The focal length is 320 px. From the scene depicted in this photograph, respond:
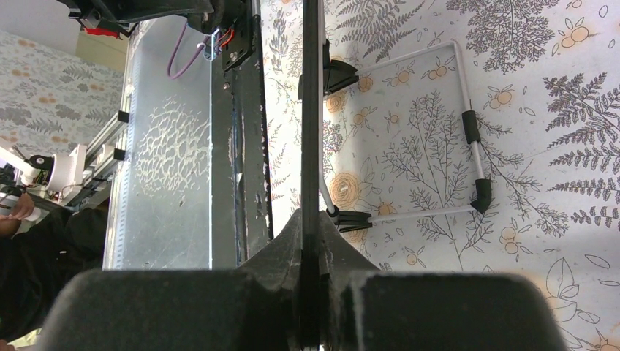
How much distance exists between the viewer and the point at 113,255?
70.1 centimetres

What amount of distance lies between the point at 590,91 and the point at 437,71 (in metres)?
0.112

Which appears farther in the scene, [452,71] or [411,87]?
[411,87]

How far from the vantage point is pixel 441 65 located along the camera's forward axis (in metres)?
0.286

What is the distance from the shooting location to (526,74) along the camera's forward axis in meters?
0.240

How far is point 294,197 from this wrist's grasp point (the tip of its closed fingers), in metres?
0.226

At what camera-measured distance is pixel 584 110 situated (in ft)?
0.701

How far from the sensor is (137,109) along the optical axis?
78.6cm

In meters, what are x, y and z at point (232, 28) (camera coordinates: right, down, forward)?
(-0.135, -0.251, 0.526)

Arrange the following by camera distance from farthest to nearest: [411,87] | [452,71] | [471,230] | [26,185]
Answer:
1. [26,185]
2. [411,87]
3. [452,71]
4. [471,230]

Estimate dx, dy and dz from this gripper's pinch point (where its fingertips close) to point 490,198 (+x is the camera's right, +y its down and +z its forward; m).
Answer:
(0.134, -0.003, 0.086)

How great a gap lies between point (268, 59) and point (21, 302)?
101.1 centimetres

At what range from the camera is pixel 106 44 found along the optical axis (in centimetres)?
226.5

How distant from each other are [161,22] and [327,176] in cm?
71.4

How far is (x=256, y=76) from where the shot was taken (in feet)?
1.545

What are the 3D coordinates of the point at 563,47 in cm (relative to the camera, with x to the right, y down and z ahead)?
(18.3, -9.6, 22.8)

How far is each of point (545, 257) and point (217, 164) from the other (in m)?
0.421

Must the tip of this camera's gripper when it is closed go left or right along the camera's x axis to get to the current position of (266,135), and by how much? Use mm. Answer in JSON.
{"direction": "left", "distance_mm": 62}

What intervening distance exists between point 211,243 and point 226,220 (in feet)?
0.147

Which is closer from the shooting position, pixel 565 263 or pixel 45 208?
pixel 565 263

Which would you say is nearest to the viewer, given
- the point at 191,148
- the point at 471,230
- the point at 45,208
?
the point at 471,230

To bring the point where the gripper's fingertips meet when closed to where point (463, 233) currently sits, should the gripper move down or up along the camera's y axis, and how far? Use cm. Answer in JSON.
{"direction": "down", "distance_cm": 2.5}

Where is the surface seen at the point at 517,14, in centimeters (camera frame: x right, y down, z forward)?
(16.5, -13.3, 25.3)

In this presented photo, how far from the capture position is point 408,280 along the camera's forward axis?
0.033 m

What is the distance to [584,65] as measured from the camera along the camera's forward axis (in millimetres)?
218

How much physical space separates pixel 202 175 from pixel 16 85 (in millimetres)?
2031
